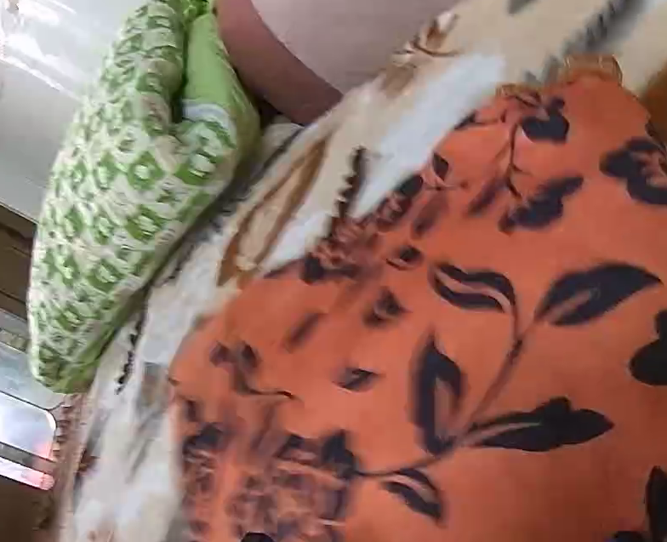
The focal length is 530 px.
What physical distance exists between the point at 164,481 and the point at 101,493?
0.646 feet

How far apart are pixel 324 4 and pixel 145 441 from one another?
466 mm

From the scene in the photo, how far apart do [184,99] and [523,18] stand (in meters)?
0.375

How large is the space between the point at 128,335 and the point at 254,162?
305 millimetres

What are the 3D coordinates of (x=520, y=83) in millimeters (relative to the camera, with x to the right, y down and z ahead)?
(105, -118, 290)

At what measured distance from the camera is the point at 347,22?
50.9 cm

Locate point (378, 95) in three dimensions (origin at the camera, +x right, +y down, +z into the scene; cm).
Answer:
(3.3, -15.8, 45.1)

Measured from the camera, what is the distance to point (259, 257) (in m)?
0.455

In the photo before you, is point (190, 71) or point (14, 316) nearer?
point (190, 71)

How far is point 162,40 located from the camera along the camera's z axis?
0.618 meters

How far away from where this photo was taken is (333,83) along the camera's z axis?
55.8 cm

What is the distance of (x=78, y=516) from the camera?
1.845 feet

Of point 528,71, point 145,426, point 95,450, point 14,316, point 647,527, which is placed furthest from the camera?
point 14,316

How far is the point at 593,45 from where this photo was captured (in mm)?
258

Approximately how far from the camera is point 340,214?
37.3cm

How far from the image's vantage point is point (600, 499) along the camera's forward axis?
85 millimetres

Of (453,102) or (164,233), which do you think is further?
(164,233)

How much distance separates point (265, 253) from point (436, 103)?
18.8 centimetres

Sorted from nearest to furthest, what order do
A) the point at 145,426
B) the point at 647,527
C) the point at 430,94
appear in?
the point at 647,527 < the point at 430,94 < the point at 145,426

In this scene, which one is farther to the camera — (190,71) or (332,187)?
(190,71)

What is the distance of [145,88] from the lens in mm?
564

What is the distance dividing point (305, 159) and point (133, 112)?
0.227 m

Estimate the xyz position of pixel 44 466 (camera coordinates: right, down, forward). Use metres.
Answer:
(-0.709, 0.405, 1.049)
